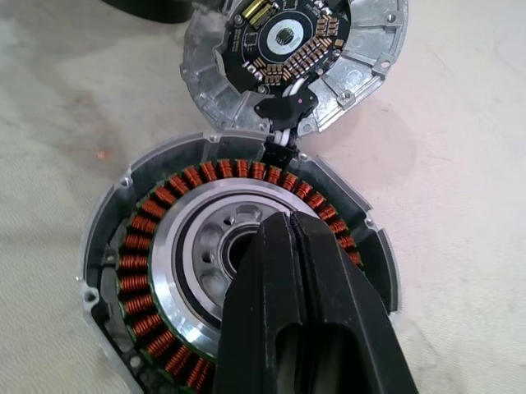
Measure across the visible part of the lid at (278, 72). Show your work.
True size ≈ 8.2 cm
Endpoints: (181, 72), (387, 72)
Apparent size = 387 - 181 = 206 px
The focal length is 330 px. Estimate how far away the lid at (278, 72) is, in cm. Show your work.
Distance from the camera = focal length × true size / apparent size = 330 × 8.2 / 206 = 13.1 cm
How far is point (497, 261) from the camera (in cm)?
15.3
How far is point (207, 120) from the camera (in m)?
0.135
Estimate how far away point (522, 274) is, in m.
0.153
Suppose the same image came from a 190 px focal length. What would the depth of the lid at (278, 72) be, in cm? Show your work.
Distance from the camera = focal length × true size / apparent size = 190 × 8.2 / 206 = 7.6 cm
